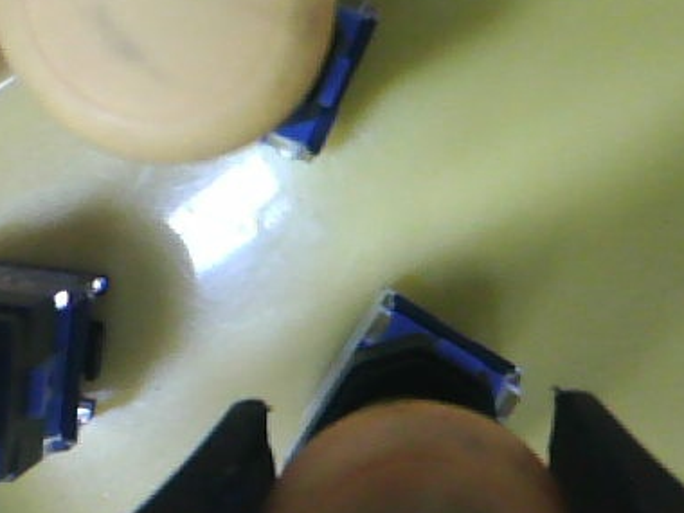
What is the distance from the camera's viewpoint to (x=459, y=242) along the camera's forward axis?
0.174 m

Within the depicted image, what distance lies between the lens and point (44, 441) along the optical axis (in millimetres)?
158

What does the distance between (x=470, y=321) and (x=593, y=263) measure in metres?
0.027

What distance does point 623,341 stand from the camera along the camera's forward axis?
17.3cm

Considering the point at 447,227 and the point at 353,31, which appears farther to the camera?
the point at 447,227

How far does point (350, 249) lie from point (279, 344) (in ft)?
0.078

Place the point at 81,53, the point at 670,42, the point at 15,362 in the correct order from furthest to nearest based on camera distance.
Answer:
the point at 670,42 → the point at 15,362 → the point at 81,53

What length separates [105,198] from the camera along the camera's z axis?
178 millimetres

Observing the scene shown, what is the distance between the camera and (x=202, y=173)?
176mm

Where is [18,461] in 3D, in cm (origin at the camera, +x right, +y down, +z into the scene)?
(-5.2, 3.3, 15.0)

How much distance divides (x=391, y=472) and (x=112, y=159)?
10.1 centimetres

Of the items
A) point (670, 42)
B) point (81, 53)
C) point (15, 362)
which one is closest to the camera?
point (81, 53)

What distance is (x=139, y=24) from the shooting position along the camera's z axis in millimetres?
101

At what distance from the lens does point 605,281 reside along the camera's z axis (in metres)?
0.172

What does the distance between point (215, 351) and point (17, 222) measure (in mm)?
46

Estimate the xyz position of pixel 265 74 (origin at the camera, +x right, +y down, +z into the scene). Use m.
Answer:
(-0.009, -0.021, 0.101)

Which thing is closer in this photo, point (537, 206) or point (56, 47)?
point (56, 47)

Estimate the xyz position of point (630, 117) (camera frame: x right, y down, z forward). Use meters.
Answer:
(0.056, -0.027, 0.168)

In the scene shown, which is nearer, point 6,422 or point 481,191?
point 6,422

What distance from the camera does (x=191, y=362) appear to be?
0.592ft

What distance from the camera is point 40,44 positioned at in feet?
0.337

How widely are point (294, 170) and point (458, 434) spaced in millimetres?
85

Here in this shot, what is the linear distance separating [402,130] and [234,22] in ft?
0.250
